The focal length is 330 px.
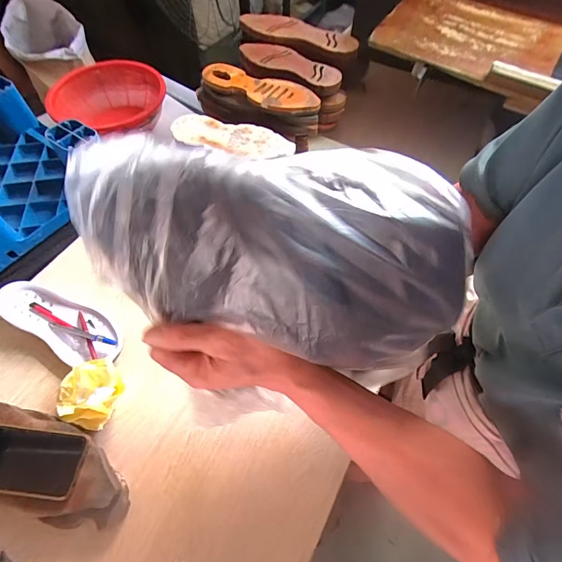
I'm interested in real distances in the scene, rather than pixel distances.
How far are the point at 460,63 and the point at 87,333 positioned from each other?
92.7 centimetres

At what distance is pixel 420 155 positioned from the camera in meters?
0.985

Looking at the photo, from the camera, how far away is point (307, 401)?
0.288 m

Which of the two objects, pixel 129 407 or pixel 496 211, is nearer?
pixel 496 211

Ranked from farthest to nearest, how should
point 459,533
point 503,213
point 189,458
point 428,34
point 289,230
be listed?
point 428,34 → point 189,458 → point 503,213 → point 459,533 → point 289,230

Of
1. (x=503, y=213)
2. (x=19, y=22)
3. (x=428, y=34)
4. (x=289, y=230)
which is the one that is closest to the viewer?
(x=289, y=230)

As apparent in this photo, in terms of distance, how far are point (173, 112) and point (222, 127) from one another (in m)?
0.832

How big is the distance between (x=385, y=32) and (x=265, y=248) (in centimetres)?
76.8

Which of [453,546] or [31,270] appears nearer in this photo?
[453,546]

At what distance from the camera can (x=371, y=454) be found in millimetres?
282

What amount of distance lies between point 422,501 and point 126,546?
0.427 metres

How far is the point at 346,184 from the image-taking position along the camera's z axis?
9.19 inches

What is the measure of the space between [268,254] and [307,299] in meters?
0.044

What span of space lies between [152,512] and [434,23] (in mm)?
1104

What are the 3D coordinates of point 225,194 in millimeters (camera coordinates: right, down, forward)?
(-35, -55, 212)

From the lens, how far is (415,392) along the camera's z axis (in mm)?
552

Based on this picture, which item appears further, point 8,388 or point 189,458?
point 8,388

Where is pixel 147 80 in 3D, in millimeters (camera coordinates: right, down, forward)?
(-519, -781, 1276)

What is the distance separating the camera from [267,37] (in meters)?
0.808

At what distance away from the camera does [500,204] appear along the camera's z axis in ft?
1.122

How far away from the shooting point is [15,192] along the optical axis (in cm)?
82.2

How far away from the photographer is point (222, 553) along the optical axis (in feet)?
1.553

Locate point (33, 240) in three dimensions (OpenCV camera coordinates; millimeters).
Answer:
(-550, -92, 747)
